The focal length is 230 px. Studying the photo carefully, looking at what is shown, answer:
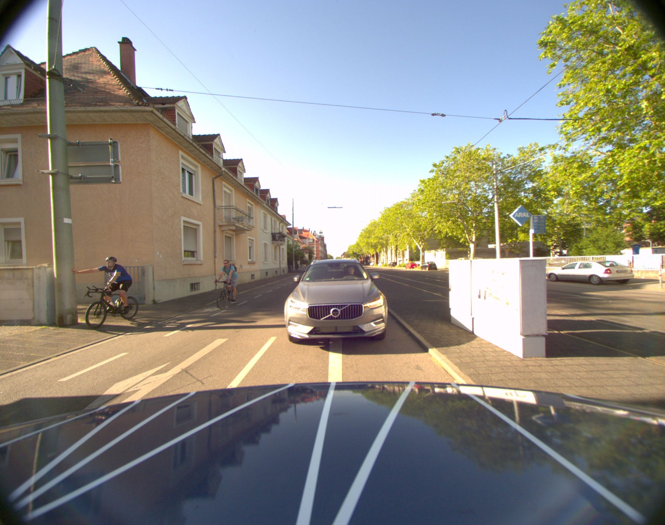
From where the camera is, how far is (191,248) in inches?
475

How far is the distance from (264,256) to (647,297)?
80.9 feet

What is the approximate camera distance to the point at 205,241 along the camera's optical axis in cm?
1303

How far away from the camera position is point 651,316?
5.85 metres

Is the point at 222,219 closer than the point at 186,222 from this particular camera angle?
No

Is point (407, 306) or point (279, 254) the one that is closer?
point (407, 306)

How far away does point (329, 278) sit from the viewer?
7280 mm

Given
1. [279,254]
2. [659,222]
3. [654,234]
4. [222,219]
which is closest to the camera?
[222,219]

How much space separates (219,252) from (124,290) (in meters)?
8.32

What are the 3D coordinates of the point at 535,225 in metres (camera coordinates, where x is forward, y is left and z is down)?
(23.61, -20.42, -3.95)

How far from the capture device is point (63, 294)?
5.85 metres

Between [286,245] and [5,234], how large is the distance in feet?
83.5

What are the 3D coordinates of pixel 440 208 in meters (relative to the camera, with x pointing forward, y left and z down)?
(29.78, -13.58, -7.25)

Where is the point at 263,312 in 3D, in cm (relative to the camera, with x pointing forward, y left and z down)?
(847, 257, 170)

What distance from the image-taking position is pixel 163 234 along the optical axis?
9.87 metres

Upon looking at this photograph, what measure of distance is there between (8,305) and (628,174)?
78.9 ft

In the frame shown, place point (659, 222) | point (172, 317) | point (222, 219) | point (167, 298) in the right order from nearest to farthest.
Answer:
point (172, 317), point (167, 298), point (222, 219), point (659, 222)

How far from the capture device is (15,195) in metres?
9.21

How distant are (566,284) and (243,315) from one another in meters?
19.5

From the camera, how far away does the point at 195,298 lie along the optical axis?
11.5 metres

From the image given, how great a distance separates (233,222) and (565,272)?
22.9 metres

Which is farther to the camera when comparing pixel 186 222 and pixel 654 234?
pixel 654 234

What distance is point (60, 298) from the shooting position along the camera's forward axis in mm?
5805
